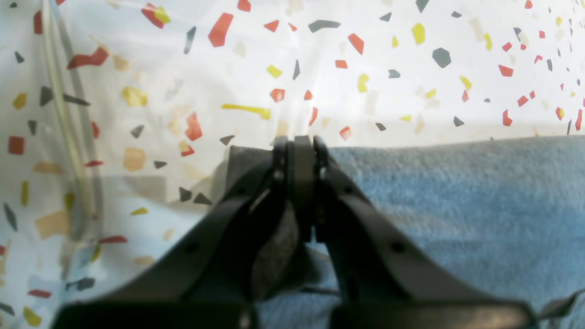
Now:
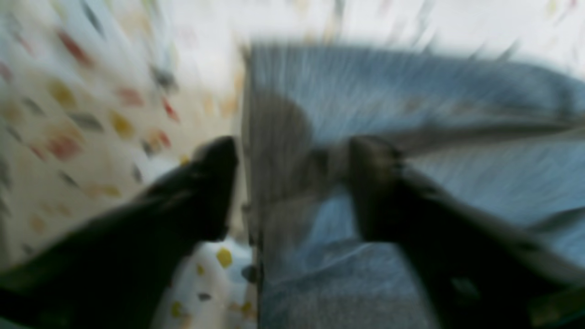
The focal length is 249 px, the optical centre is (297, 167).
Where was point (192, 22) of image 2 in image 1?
[124, 226]
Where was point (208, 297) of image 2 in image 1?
out of view
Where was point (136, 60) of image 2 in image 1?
[51, 260]
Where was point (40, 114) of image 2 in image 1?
out of view
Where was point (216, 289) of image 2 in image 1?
out of view
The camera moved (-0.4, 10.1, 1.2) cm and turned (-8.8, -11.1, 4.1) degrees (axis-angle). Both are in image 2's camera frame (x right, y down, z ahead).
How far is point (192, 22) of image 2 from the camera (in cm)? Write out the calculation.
Match in image 1: (124, 226)
Lens distortion: small
Corrected for the turn = (124, 226) rotated by (8.8, 11.1, -4.1) degrees = (194, 192)
Parallax in y = 192 - 22 = 170 px
Pixels from centre = 192 - 167 = 25 px
Depth = (focal length * move down - pixels from centre * move ahead) / parallax = (249 * 10.1 - 25 * 1.2) / 170 = (2514.9 - 30) / 170 = 2484.9 / 170 = 14.6 cm
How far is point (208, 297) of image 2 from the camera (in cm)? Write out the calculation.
Match in image 1: out of view, so can't triangulate
Estimated depth ~ 18.3 cm
